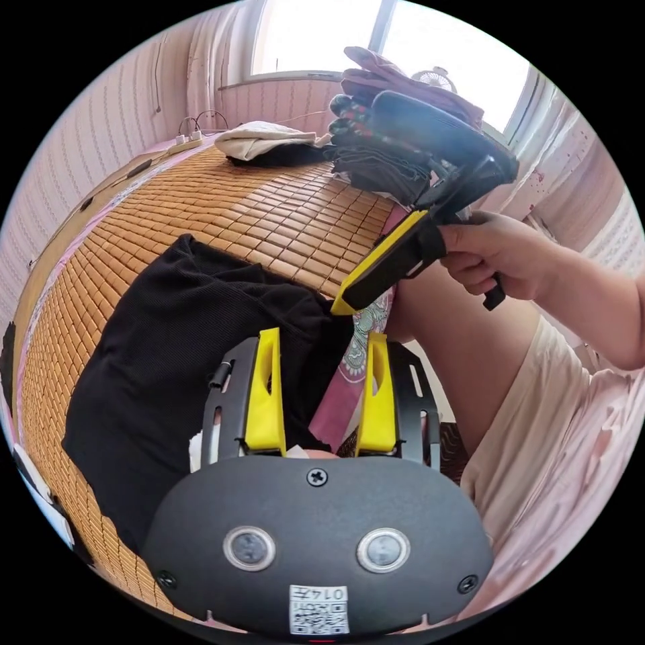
Prompt: Depth estimate for the surface at (x=424, y=335), please.
A. 16.7 centimeters
B. 27.9 centimeters
Response: B

Prompt: Of the two, the surface at (x=236, y=190) and the surface at (x=259, y=228), which is closest to the camera?
A. the surface at (x=236, y=190)
B. the surface at (x=259, y=228)
Response: B

Prompt: Find out if the surface at (x=324, y=297) is farther than 10 centimeters from the camera
A. Yes
B. No
Response: A

Prompt: Quick one: depth of the surface at (x=324, y=303)?
A. 12.8 centimeters
B. 23.1 centimeters
Response: B

Prompt: Could you work out the distance between the surface at (x=424, y=335) and the surface at (x=436, y=361)?
A. 10.0 centimeters
B. 4.6 centimeters
Response: B

Prompt: Find the depth of the surface at (x=259, y=241).
A. 28.2 centimeters
B. 217.2 centimeters
C. 110.0 centimeters
D. 55.7 centimeters
Response: A

Prompt: What's the distance to the surface at (x=436, y=361) from the camera position?
A. 45.2 centimeters
B. 26.0 centimeters
C. 15.0 centimeters
D. 78.6 centimeters
Response: B

Prompt: Judging from the image, how far is the surface at (x=259, y=228) from the surface at (x=324, y=303)?
A. 19.7 centimeters
B. 10.4 centimeters
C. 37.6 centimeters
D. 5.4 centimeters
Response: A

